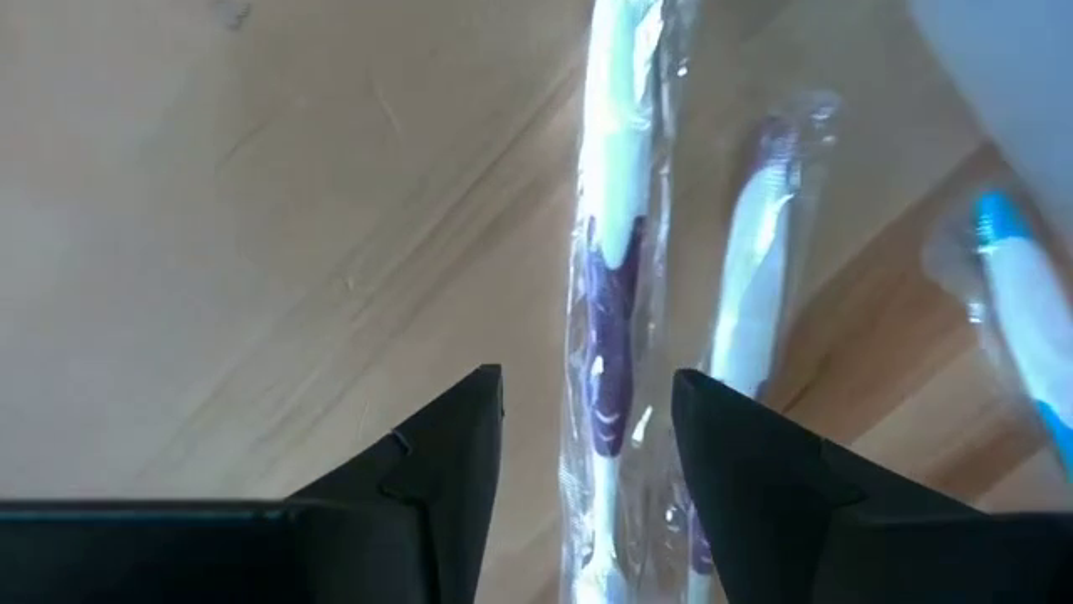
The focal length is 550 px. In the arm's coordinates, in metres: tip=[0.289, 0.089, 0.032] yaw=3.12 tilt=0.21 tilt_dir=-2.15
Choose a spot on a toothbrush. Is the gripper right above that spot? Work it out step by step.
Toothbrush: pixel (1033, 312)
Spot straight below the gripper: (574, 373)
Gap right in the picture ≈ 0.112 m
Gap up in the picture ≈ 0.013 m
Picture right, in the arm's axes = (cos(yaw), sin(yaw)) = (cos(3.12), sin(3.12)) = (-1.000, 0.022)
Picture up, in the arm's axes = (-sin(yaw), cos(yaw)) = (-0.022, -1.000)
Move = gap right * picture right + gap up * picture up = 0.112 * (-1.000, 0.022) + 0.013 * (-0.022, -1.000) = (-0.112, -0.011) m
Goal = tip + move = (0.289, 0.089) + (-0.112, -0.011) = (0.177, 0.078) m
Length of the move = sqrt((-0.112)^2 + (-0.011)^2) = 0.113 m
Lined up (within 0.02 m)? 0.113 >= 0.02, so no
